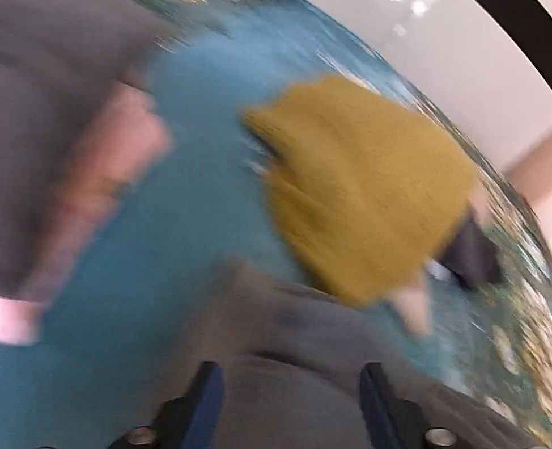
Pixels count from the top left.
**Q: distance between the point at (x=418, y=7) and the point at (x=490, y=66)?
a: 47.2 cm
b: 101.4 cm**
a

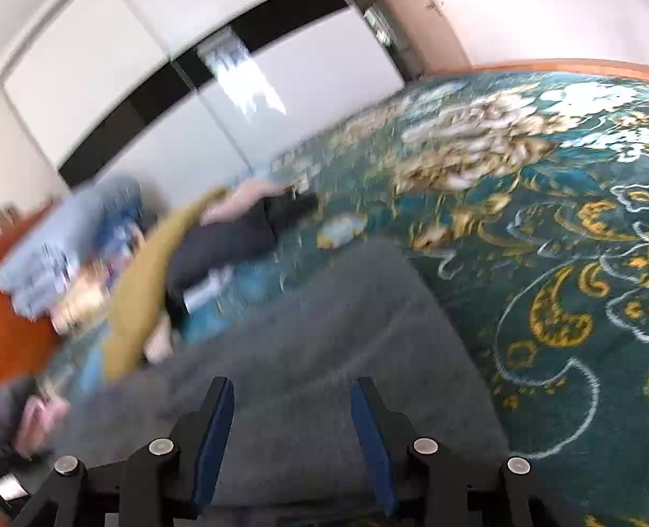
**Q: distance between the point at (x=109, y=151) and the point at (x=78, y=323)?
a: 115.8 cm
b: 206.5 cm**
a

